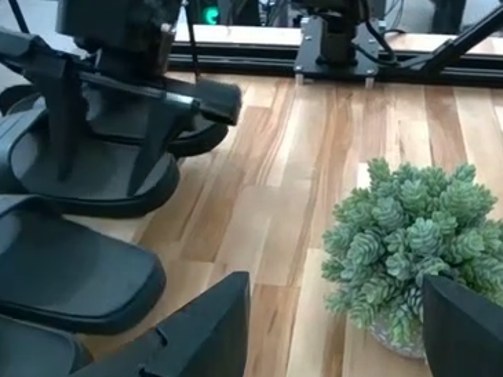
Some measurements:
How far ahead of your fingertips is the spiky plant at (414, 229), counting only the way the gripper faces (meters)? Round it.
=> Approx. 0.17 m.
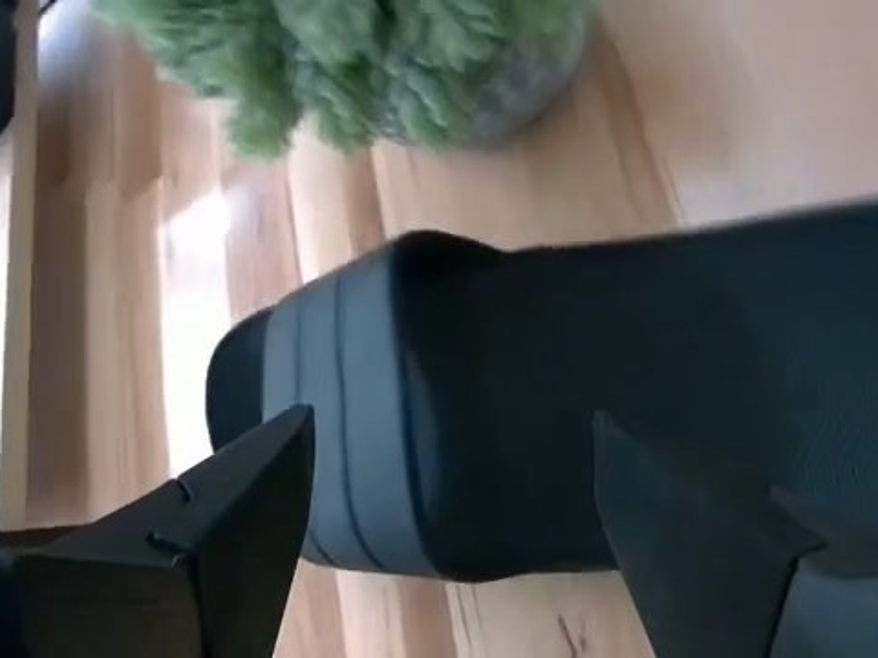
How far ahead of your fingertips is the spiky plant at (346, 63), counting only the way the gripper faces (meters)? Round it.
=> Approx. 0.05 m.
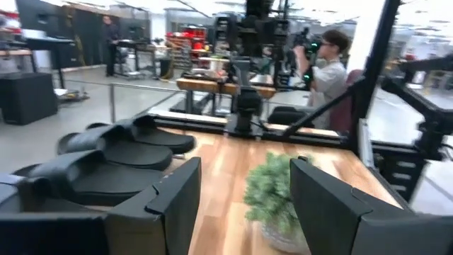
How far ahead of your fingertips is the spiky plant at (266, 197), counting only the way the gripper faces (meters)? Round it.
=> Approx. 0.18 m.
